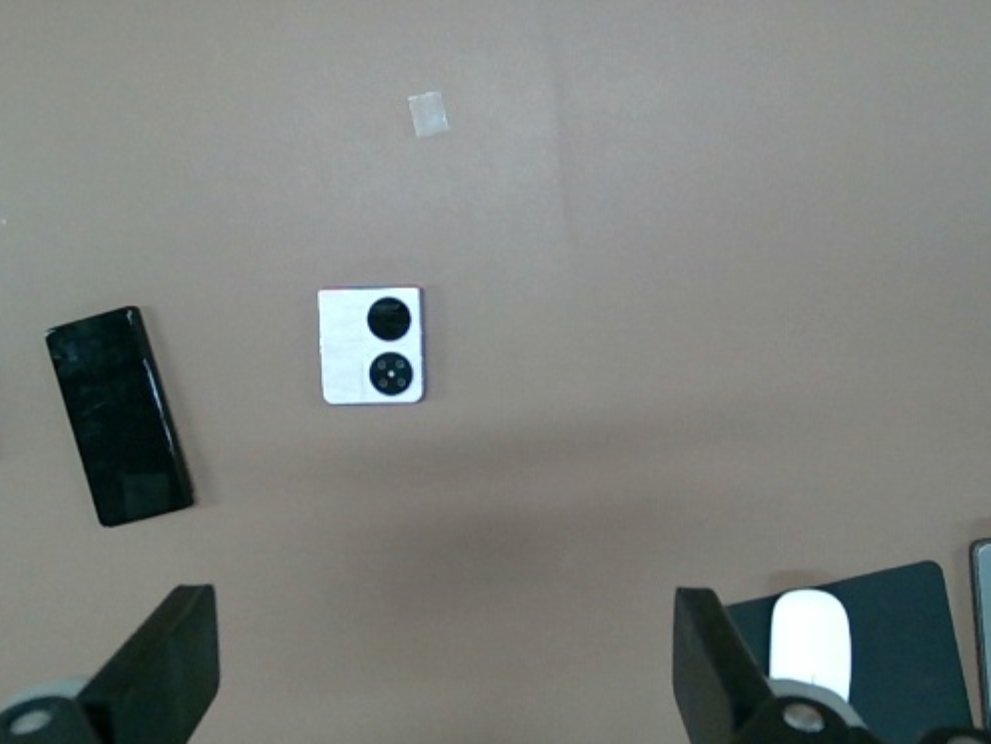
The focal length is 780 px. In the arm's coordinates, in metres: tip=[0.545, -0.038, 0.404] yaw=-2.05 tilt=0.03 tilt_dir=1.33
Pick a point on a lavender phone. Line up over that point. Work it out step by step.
Lavender phone: pixel (372, 345)
Spot straight below the gripper: (500, 343)
Offset right in the image ≈ -0.094 m
Offset up in the image ≈ 0.002 m
Image right, in the arm's axes = (cos(yaw), sin(yaw)) = (cos(-2.05), sin(-2.05)) = (-0.461, -0.887)
Image up, in the arm's axes = (-sin(yaw), cos(yaw)) = (0.887, -0.461)
Move = offset right × image right + offset up × image up = -0.094 × (-0.461, -0.887) + 0.002 × (0.887, -0.461) = (0.045, 0.082) m
New position = tip + move = (0.545, -0.038) + (0.045, 0.082) = (0.590, 0.044) m
Length of the move = √(0.045² + 0.082²) = 0.094 m
Lined up already (within 0.02 m)? 0.094 ≥ 0.02, so no
